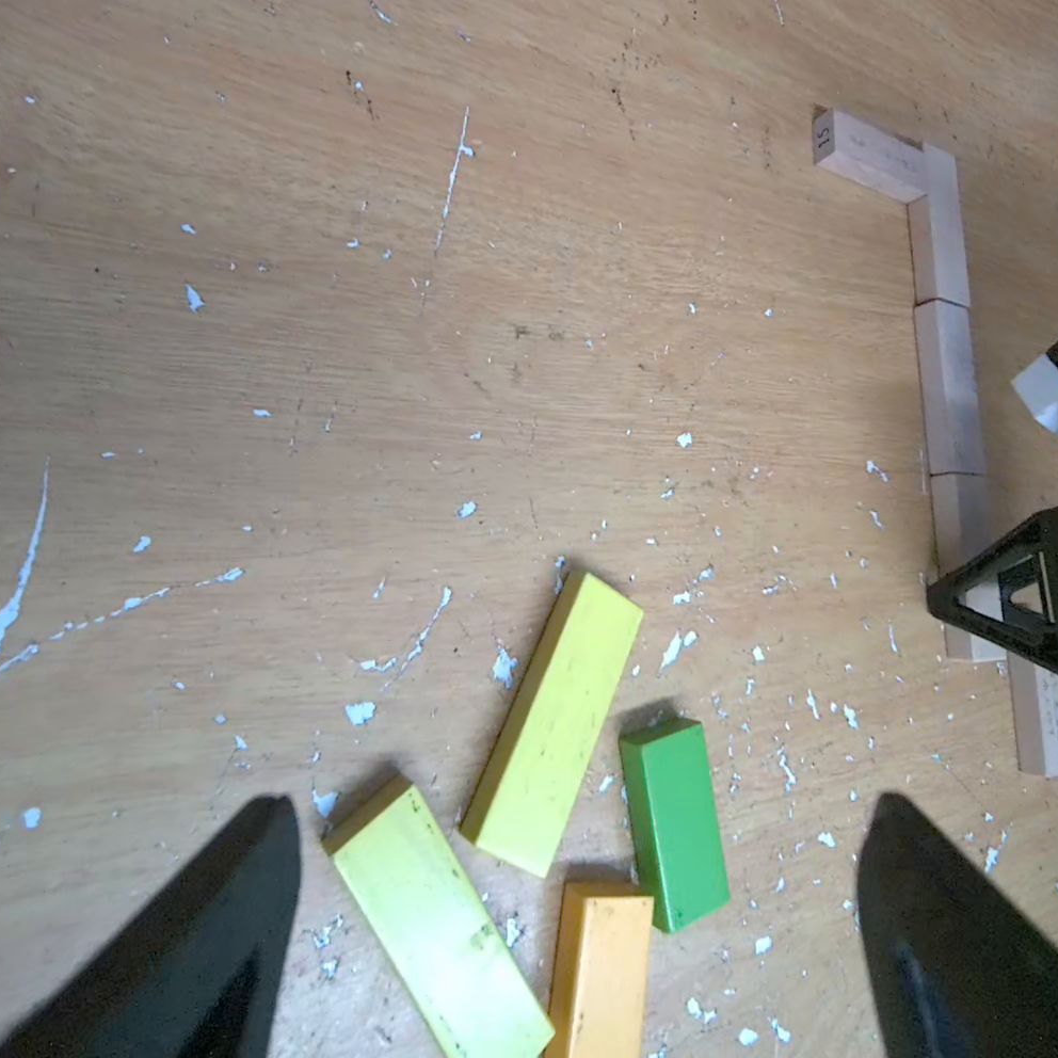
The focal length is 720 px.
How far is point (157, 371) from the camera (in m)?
0.21
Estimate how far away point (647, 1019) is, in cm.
25.6
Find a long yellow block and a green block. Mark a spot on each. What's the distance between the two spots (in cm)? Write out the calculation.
Long yellow block: pixel (521, 806), depth ≈ 23.3 cm
Green block: pixel (670, 784), depth ≈ 26.1 cm
Offset in the image plane ≈ 5.3 cm
Depth offset = 26.1 − 23.3 = 2.8 cm
Straight-line distance = √(offset in the image plane² + depth offset²) = √(5.3² + 2.8²) = 6.0 cm
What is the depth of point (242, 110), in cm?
23.8
